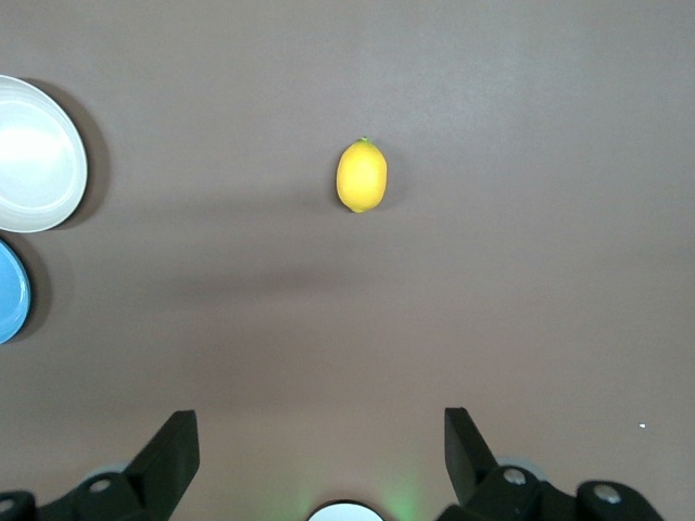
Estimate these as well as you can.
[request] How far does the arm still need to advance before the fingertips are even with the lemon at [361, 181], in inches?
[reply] 14.2 inches.
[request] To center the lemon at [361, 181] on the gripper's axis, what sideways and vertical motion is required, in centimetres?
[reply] Right by 2.8 centimetres, up by 11.6 centimetres.
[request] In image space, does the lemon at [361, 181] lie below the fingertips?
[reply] No.
